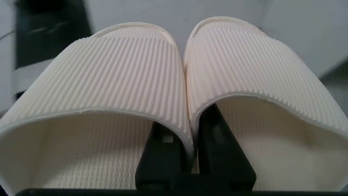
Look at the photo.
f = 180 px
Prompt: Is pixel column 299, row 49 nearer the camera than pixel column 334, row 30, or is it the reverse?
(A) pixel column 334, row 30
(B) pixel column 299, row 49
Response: A

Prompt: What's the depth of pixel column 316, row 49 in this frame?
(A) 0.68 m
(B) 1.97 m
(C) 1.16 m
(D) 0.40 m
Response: D

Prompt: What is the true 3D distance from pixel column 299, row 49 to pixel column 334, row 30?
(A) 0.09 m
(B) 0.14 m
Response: A

